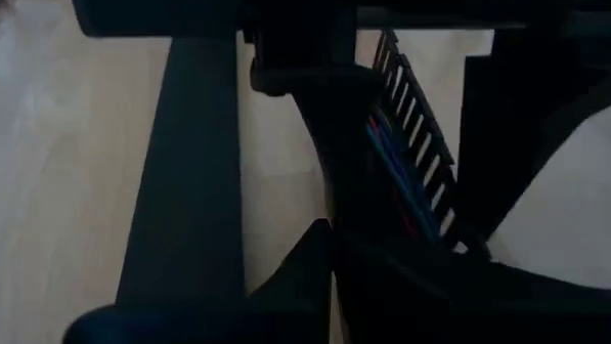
> Say how much deeper pixel [37, 95] sits than pixel [272, 230]. [meters] Number only.
0.046
> What is the distance between the camera and pixel [26, 270], in meters? Number only.
0.134
> Judge whether pixel [411, 122] lies more than 0.083 meters away from the camera. (yes/no)
Yes
> Which is nearer in depth, pixel [276, 235] or pixel [126, 49]?
pixel [276, 235]
> What is the depth value of pixel [350, 28], in meters? Number only.
0.076
> Calculate the distance from pixel [276, 235] to pixel [37, 95]. [meters] Number only.
0.175
